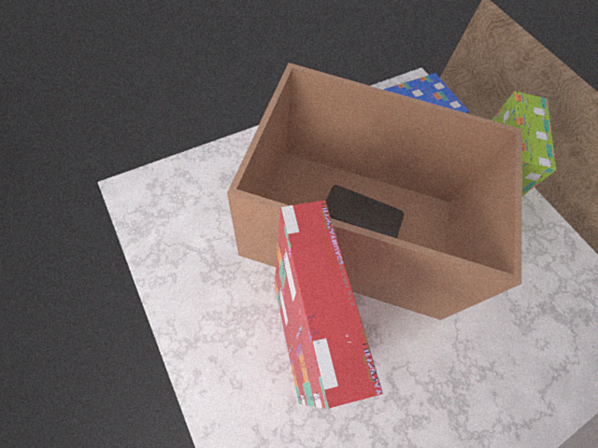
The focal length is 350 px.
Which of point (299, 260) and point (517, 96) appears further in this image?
point (517, 96)

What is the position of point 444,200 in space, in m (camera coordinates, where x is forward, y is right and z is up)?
(0.732, 0.303, 0.050)

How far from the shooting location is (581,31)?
7.041ft

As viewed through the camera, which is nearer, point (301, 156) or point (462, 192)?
point (462, 192)

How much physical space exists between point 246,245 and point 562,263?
0.621 metres

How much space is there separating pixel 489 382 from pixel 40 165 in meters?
1.661

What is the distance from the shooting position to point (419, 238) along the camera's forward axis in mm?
688

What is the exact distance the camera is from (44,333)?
1135mm

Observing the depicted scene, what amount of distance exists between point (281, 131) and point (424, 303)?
1.270 feet

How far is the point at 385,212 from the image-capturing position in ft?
2.292

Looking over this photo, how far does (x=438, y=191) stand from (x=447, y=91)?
30.0 cm

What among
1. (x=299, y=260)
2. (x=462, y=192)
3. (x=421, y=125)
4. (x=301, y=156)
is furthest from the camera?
(x=301, y=156)

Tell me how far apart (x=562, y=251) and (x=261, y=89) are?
141.4 centimetres

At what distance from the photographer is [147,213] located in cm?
66.5

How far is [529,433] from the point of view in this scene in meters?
0.553

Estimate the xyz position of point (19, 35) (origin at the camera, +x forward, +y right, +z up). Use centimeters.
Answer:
(172.0, -137.2, 92.3)

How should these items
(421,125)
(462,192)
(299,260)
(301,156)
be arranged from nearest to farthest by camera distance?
(299,260) → (421,125) → (462,192) → (301,156)

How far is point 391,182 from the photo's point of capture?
73.3cm

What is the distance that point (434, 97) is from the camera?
836 millimetres

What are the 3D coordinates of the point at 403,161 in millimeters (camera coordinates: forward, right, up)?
(667, 198, 120)

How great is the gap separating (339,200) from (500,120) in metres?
0.321

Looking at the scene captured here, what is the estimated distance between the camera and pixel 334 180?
0.732 metres

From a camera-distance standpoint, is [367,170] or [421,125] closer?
[421,125]
